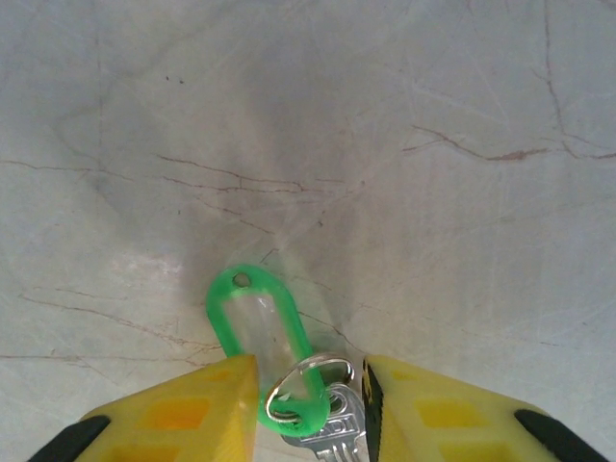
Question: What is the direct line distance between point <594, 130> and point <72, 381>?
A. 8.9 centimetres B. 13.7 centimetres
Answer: B.

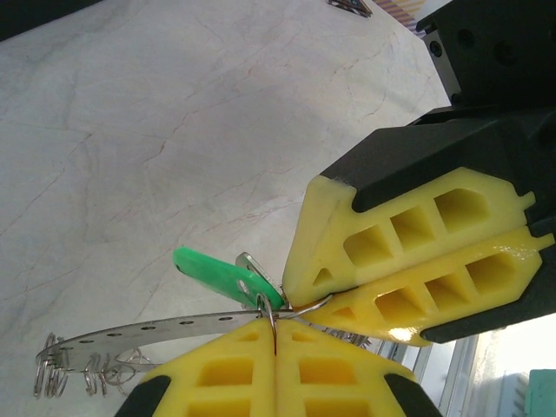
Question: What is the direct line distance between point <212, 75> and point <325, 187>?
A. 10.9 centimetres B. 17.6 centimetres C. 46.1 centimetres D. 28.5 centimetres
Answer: D.

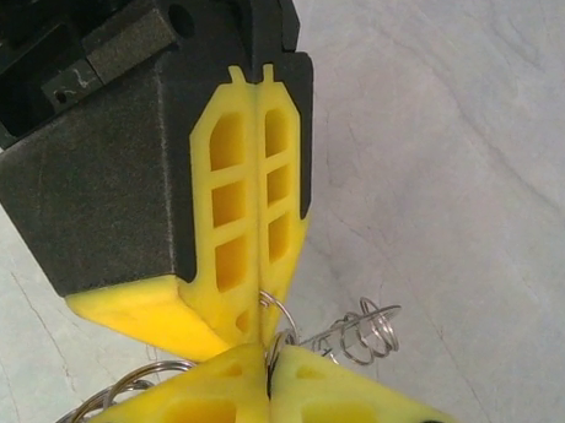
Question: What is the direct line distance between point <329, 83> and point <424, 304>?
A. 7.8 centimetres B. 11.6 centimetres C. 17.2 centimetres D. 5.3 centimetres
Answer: C.

